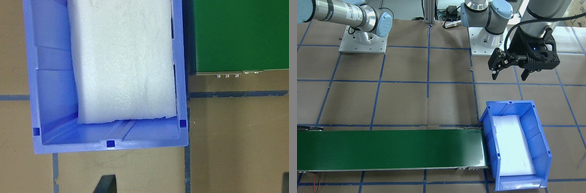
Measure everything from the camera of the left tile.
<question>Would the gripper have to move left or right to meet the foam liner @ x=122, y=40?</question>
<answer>Left.</answer>
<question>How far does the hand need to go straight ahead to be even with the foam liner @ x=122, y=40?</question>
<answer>302 mm.</answer>
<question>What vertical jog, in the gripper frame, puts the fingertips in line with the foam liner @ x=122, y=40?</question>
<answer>93 mm up.</answer>
